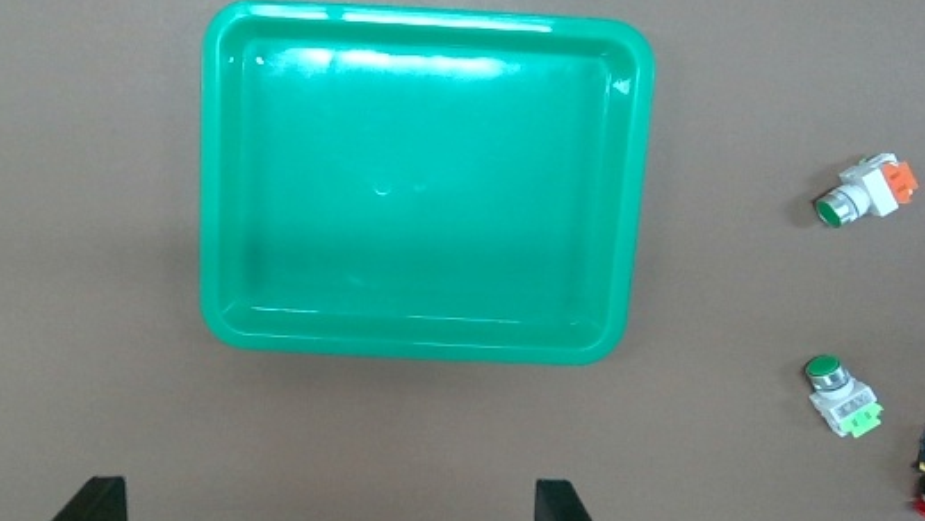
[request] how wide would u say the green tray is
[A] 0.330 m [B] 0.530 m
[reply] [A]
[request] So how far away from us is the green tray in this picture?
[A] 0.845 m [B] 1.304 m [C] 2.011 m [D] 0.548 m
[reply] [D]
